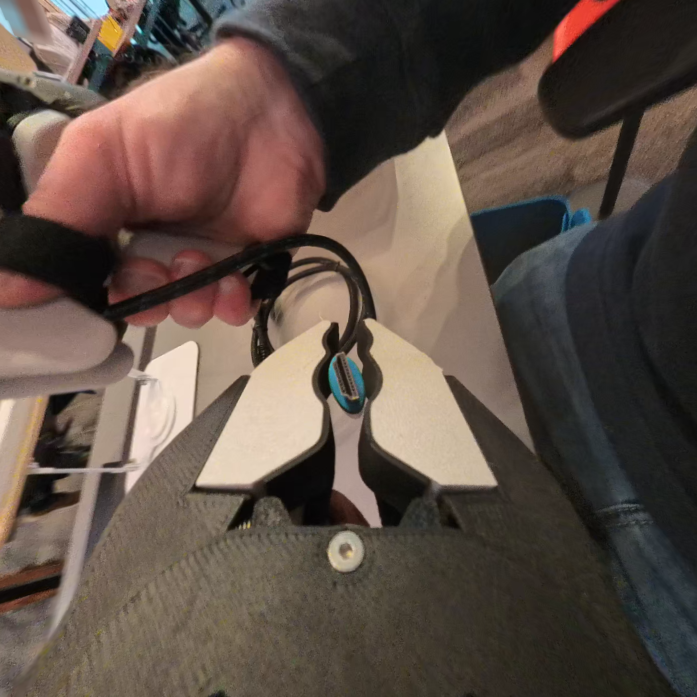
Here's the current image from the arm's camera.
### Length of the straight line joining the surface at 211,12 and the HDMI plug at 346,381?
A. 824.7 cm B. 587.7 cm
B. 587.7 cm

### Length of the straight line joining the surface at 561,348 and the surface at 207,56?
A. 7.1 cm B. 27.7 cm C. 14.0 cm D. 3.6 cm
B. 27.7 cm

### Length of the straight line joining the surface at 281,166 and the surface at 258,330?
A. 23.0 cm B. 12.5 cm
A. 23.0 cm

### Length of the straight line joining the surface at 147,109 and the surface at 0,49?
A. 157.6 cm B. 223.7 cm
B. 223.7 cm

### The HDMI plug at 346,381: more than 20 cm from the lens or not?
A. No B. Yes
A. No

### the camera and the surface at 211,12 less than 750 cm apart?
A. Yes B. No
A. Yes

